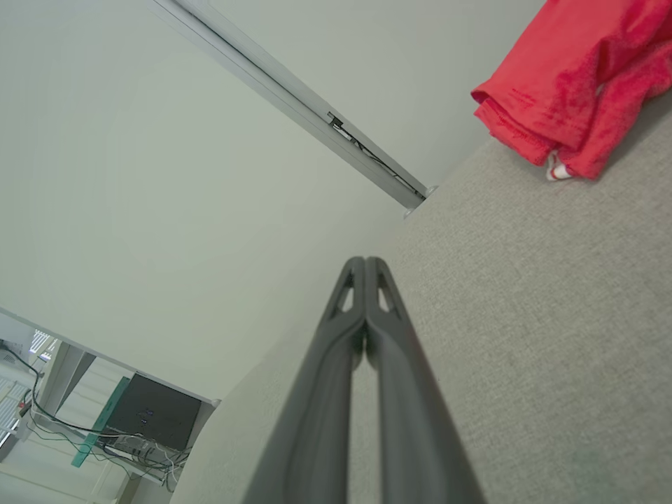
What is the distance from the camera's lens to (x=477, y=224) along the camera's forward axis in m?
0.30

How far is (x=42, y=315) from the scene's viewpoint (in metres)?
1.06

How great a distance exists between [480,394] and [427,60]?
0.59 meters

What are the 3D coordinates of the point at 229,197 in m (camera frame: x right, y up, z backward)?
(-0.235, 0.123, -0.790)

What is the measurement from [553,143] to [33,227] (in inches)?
43.67

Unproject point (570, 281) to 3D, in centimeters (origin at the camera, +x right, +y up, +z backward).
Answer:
(14.0, -1.7, -19.1)

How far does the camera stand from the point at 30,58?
666 millimetres

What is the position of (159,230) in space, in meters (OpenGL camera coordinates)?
(-0.420, 0.052, -0.861)

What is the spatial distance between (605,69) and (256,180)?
26.02 inches

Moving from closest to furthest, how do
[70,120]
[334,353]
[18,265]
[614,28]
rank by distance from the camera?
[334,353] < [614,28] < [70,120] < [18,265]

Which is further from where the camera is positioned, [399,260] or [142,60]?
[142,60]

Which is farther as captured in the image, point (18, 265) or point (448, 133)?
point (18, 265)

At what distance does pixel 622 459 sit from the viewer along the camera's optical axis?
0.13 m

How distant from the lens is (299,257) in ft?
2.84

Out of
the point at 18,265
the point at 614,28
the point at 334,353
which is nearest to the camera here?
the point at 334,353

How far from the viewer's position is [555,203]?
23.4cm

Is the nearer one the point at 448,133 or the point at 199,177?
the point at 448,133

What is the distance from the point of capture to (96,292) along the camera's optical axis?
99.7cm

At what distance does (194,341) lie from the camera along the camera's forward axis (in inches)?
42.84

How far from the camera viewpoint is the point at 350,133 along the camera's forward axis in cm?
68.4

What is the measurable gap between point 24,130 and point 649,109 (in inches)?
40.56

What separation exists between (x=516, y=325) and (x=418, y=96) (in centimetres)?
54.4

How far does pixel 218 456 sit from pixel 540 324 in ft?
1.65
